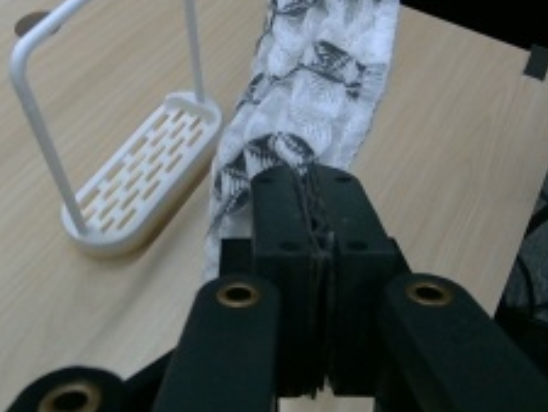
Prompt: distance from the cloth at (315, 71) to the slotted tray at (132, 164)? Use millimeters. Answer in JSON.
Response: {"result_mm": 326}

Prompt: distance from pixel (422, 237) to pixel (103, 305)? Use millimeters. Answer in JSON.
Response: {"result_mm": 247}

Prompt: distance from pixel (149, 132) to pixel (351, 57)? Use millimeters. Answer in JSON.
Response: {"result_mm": 338}

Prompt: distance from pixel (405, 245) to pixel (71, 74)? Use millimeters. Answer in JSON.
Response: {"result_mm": 351}

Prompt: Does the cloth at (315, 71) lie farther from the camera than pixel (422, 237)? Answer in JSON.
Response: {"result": false}

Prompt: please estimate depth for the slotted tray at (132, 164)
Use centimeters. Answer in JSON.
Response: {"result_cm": 43.1}

